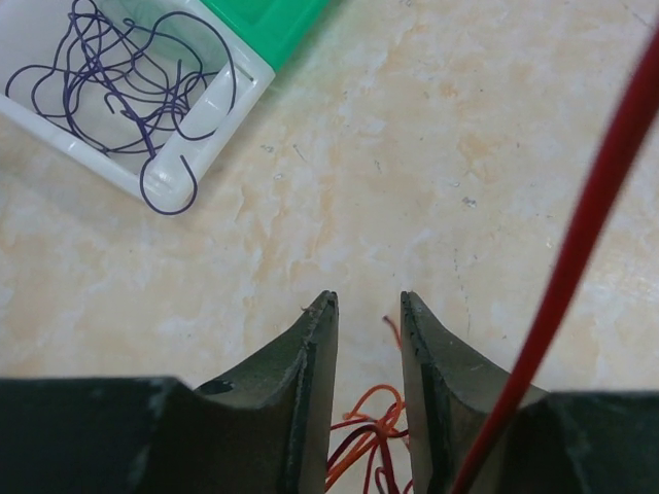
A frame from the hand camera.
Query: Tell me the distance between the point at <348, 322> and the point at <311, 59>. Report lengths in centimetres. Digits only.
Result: 20.2
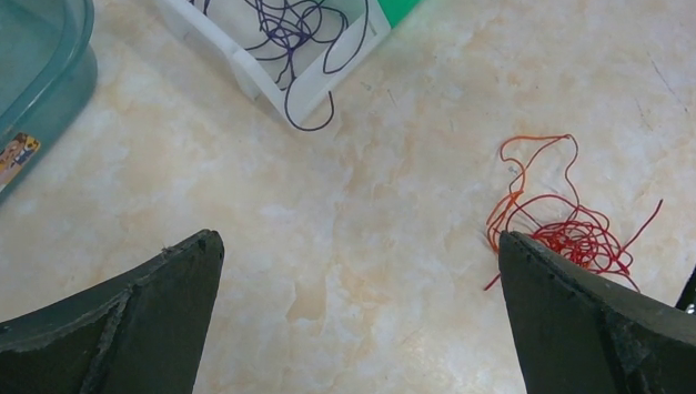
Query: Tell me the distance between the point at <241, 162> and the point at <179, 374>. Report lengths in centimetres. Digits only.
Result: 29.8
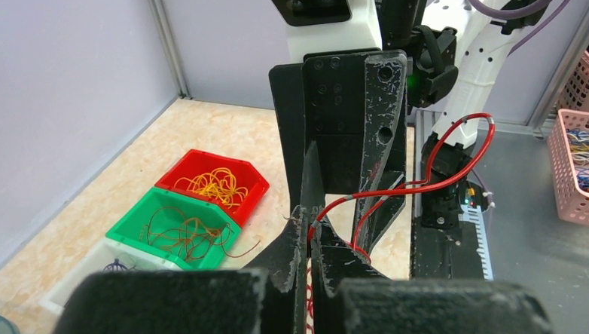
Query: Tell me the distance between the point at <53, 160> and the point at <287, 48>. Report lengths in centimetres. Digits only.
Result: 60.3
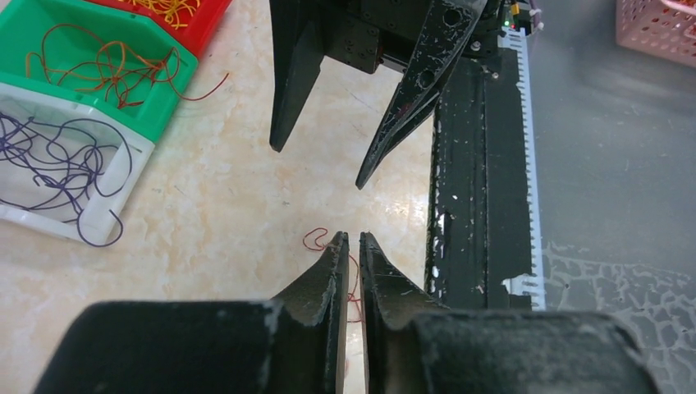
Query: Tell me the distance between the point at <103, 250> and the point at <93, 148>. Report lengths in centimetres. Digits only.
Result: 11.9
